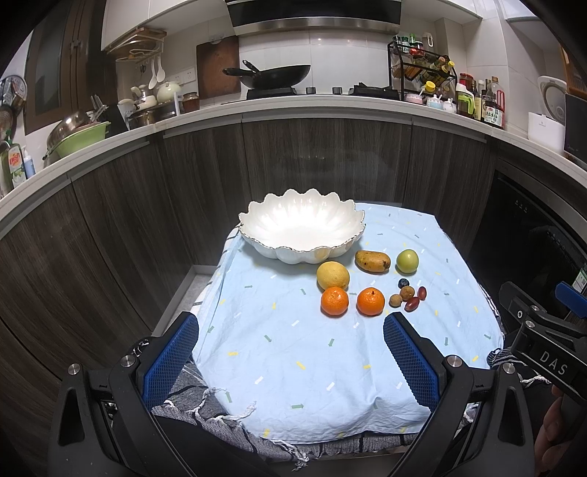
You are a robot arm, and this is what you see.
1. Estimate the distance between the camera and the green apple. Roughly is fine.
397 mm
2. At which pixel can you see a white scalloped bowl, and how far away, in millimetres?
(x=301, y=228), 567 mm
3. What's the length of the vector from the surface at (x=309, y=137) to the surface at (x=192, y=205)? Roughly is fine.
558 mm
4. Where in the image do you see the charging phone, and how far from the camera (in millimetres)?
I can't find the charging phone in this picture.
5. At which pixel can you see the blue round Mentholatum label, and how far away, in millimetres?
I can't see the blue round Mentholatum label here.
